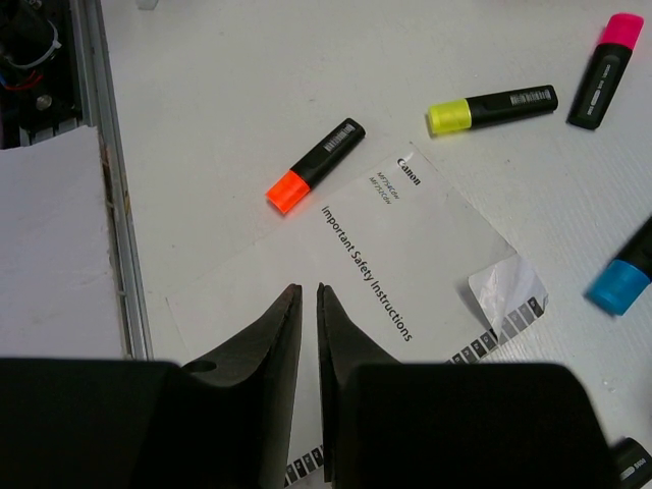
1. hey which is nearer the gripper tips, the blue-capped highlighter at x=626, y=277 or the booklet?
booklet
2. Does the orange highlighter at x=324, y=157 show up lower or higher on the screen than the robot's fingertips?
Higher.
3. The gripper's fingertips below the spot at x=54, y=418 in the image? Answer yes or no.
No.
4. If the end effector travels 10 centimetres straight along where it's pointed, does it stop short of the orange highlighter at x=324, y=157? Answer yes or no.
Yes.
